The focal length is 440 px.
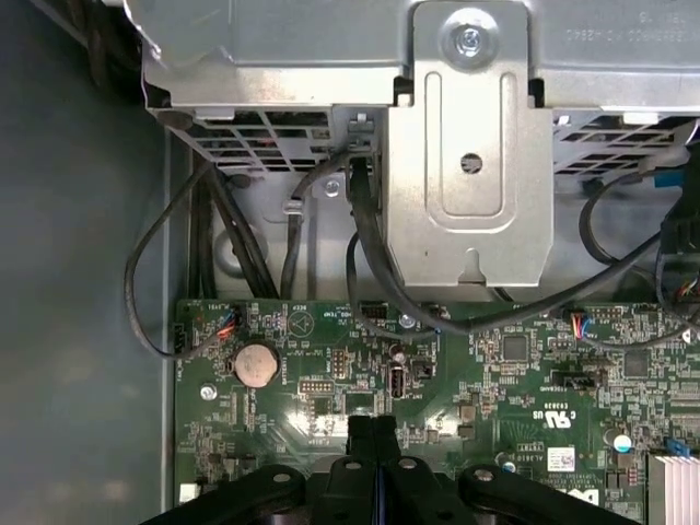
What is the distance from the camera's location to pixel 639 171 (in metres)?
0.191

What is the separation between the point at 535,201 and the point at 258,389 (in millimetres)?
148

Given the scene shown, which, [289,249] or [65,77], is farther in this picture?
[289,249]

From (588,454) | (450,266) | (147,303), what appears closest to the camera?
(450,266)

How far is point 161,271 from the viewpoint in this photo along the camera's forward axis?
196 millimetres

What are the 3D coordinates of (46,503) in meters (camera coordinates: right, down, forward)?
(-0.084, 0.066, 0.120)

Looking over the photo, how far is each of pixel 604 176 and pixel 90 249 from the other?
8.98 inches

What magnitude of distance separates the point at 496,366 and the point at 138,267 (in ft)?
0.541

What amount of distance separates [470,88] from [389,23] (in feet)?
0.100

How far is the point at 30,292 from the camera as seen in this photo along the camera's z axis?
0.112 meters

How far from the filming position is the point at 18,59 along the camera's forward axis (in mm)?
108

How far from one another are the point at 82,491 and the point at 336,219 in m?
0.150

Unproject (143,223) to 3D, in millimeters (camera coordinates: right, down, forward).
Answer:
(-85, -18, 180)

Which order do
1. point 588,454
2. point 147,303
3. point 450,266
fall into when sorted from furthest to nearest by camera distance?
point 588,454
point 147,303
point 450,266

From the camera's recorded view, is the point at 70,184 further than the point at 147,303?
No

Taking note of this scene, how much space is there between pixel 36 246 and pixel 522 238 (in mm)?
134

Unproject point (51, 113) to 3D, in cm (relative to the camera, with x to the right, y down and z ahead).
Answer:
(-8.4, -4.4, 12.2)

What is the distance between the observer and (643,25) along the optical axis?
126mm

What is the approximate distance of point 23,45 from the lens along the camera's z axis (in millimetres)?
110

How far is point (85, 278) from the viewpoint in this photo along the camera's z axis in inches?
5.48

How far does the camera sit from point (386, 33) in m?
0.127

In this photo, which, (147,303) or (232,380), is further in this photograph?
(232,380)

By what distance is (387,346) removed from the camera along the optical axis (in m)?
0.206
